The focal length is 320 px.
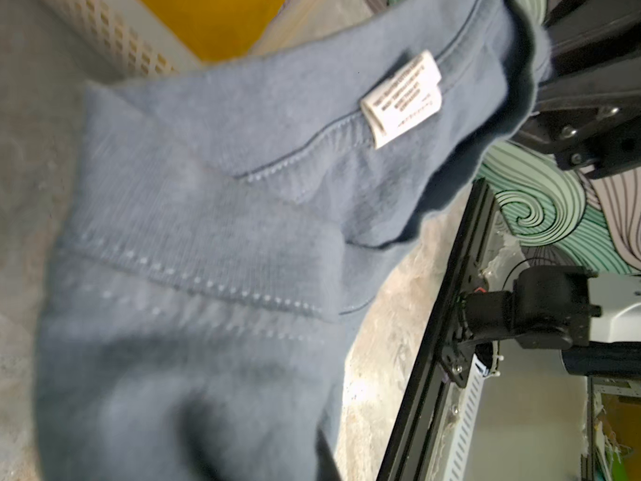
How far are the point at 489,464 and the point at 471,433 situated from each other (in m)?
0.056

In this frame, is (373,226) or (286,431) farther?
(373,226)

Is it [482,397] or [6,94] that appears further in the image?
[482,397]

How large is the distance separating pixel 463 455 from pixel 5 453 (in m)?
0.481

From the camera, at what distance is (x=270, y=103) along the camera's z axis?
74mm

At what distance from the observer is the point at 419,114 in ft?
0.352

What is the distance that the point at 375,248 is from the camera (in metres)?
0.111

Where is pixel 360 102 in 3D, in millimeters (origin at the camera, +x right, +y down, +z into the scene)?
(11, -38, 96)

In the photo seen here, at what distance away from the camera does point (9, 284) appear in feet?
0.558

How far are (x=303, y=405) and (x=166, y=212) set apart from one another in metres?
0.052

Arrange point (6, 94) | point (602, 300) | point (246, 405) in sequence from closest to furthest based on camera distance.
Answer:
1. point (246, 405)
2. point (6, 94)
3. point (602, 300)

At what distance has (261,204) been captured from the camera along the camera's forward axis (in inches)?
2.69

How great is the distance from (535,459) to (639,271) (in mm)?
406

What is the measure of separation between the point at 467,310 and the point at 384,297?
160 mm

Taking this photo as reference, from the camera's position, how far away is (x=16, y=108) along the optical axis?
0.187m

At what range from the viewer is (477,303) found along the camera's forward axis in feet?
1.612

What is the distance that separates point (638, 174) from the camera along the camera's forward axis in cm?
61.1

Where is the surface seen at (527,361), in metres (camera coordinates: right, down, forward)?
(0.360, 0.201, 0.627)

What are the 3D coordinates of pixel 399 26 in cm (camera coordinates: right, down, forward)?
(2.4, -6.3, 10.3)

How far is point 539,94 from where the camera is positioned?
0.560 ft

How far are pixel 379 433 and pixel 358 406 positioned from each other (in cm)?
4.1

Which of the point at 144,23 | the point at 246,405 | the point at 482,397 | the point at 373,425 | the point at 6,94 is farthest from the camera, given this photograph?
the point at 482,397

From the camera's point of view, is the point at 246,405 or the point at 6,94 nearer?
the point at 246,405
